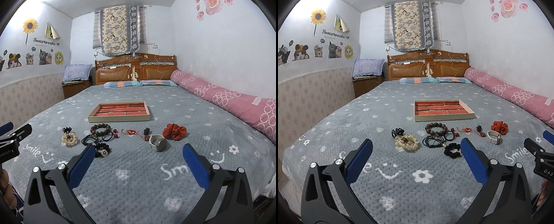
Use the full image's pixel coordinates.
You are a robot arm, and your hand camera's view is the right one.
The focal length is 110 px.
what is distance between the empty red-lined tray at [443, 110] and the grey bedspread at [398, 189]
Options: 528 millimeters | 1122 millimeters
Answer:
528 millimeters
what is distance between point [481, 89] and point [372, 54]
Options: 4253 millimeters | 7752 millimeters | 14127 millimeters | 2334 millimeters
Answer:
2334 millimeters
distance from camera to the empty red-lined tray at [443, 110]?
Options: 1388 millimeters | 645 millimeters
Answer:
645 millimeters
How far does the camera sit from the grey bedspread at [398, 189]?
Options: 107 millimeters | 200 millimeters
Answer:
200 millimeters
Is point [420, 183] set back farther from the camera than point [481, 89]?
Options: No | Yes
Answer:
No
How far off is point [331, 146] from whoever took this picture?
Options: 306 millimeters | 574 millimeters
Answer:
306 millimeters
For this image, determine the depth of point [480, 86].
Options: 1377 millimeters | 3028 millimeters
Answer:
1377 millimeters
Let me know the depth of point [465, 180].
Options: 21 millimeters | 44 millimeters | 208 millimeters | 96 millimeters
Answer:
208 millimeters
